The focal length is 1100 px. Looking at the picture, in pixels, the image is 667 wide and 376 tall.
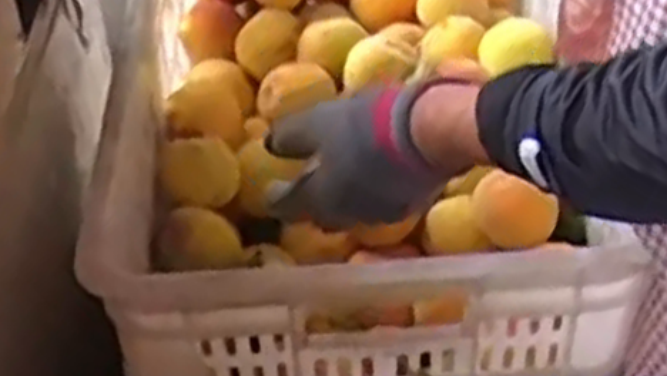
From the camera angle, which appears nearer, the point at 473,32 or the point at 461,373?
the point at 461,373

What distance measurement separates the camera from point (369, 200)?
0.634m

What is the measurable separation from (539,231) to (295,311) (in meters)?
0.208

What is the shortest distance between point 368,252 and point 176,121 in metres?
0.198

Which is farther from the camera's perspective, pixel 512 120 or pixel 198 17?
pixel 198 17

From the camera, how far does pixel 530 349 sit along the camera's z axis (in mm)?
721

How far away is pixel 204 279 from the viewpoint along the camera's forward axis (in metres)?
0.643

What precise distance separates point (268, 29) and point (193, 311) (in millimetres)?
391

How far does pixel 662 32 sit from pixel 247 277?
270 millimetres

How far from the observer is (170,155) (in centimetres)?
85.8

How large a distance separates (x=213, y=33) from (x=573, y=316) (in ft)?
1.601

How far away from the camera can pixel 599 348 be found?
2.355 feet

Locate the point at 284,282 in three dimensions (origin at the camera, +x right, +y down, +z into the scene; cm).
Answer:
(-2.8, 5.5, 64.4)

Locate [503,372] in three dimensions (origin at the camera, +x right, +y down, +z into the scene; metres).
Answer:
(0.112, 0.121, 0.723)

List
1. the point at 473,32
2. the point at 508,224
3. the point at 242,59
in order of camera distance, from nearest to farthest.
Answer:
the point at 508,224 → the point at 473,32 → the point at 242,59

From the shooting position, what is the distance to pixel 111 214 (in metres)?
0.684

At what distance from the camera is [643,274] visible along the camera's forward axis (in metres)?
0.651

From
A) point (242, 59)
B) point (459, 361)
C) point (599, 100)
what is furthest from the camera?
point (242, 59)

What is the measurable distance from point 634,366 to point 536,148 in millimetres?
246

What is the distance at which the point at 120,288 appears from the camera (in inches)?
25.47

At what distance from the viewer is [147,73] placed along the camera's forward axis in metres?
0.839

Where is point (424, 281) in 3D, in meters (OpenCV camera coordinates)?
(0.055, 0.056, 0.663)
